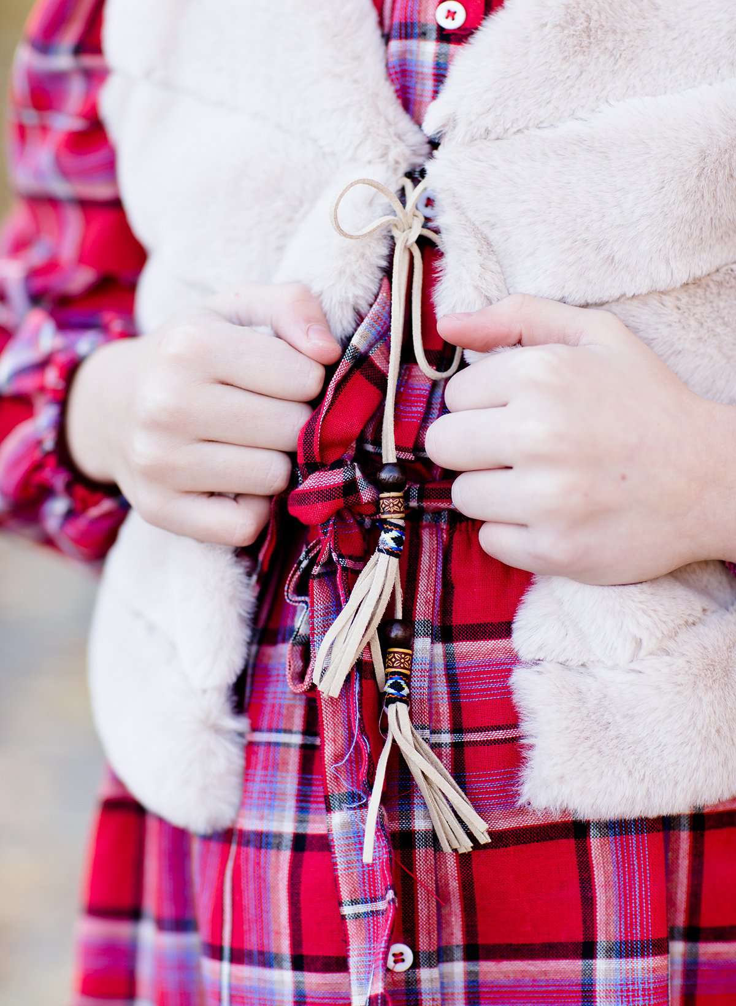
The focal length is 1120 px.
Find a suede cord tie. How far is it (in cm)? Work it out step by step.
Pixel: (389, 556)
Edge pixels: (369, 862), (379, 183)
Apparent size = sqrt((379 - 369)^2 + (862 - 183)^2) = 679 px
Physical size ≈ 20.0 cm
Distance = focal length * physical size / apparent size = 1120 * 20.0 / 679 = 33.0 cm
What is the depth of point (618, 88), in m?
0.324
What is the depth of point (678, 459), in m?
0.320
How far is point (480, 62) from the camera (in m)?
0.331
